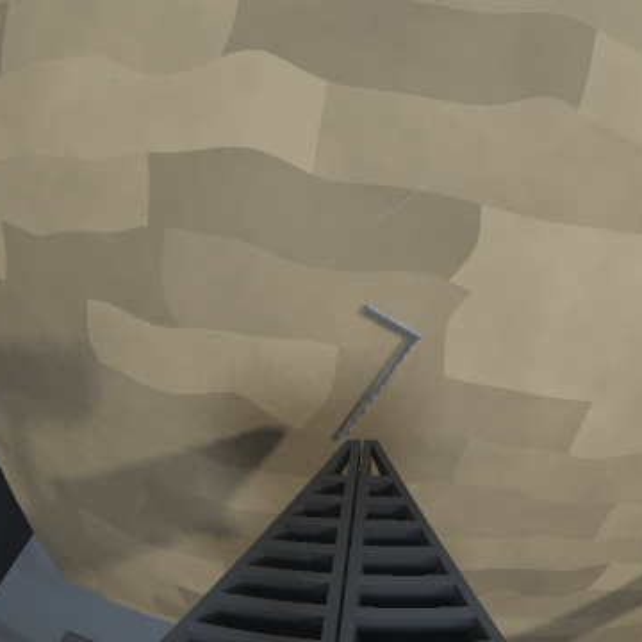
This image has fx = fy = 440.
Query: Could you work out how far sideways the hand must move to line up with the point at x=621, y=125? (Unit: cm) Roughly is fine.
Result: Right 8 cm.
Query: Can you tell me how I should move the hand, sideways, vertically and forward or back, to get to the hex key? (Unit: cm) Roughly is fine.
Result: Right 1 cm, then up 1 cm, then forward 3 cm.
Query: wrist camera: gripper needs up or down to point at the point at x=621, y=125?
Result: Up.
Query: Please report the distance between the fingertips and the point at x=343, y=38. (Unit: cm) Roughly is fine.
Result: 13 cm.
Query: In gripper-forward terms, how far away is the point at x=621, y=125 from the tips? (Unit: cm) Roughly is fine.
Result: 4 cm.
